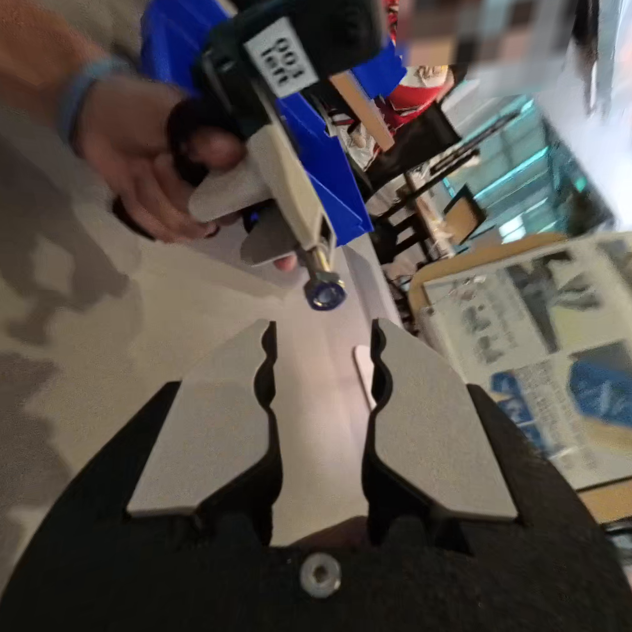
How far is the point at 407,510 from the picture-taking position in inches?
2.50

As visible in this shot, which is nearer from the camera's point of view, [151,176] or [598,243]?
[151,176]

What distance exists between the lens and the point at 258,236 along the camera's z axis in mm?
214

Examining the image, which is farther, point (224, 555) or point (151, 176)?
point (151, 176)

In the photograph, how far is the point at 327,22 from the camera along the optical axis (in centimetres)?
20.9

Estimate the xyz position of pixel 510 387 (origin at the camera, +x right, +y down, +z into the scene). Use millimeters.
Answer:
(230, 87, 377)

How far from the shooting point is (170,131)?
0.173m

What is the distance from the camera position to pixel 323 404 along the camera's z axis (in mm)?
377

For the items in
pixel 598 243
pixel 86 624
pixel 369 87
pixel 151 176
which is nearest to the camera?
pixel 86 624

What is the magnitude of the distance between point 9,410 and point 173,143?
15.9 centimetres

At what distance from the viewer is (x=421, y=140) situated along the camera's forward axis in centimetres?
159.6

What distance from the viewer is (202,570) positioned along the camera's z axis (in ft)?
0.152

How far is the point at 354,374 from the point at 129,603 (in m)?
0.437

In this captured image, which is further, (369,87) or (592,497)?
(369,87)

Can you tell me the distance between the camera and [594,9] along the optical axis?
4090mm

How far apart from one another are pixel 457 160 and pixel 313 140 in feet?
2.950

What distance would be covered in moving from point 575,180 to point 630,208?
42.04 inches

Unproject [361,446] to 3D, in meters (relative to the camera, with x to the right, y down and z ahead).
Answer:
(0.058, 0.166, 0.397)

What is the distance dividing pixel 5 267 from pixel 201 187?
133 millimetres

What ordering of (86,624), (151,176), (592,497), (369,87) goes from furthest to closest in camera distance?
(369,87), (592,497), (151,176), (86,624)

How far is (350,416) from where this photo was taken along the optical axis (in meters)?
0.412

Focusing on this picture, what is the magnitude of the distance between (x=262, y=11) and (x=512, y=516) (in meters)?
0.271

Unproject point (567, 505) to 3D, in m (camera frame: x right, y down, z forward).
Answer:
(0.048, 0.036, 0.058)
